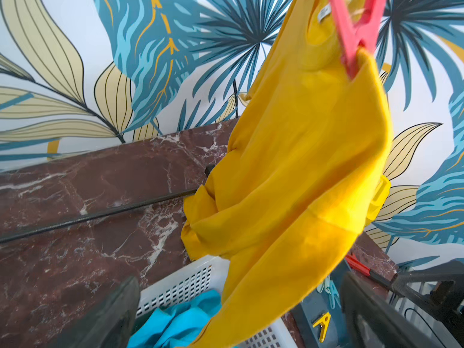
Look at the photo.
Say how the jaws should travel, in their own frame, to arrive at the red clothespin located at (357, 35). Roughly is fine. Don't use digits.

Right by six centimetres, then up by ten centimetres, then forward by six centimetres.

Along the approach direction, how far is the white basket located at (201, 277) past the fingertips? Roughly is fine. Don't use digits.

Seventeen centimetres.

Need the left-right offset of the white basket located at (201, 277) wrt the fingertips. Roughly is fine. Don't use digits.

Left by seven centimetres.

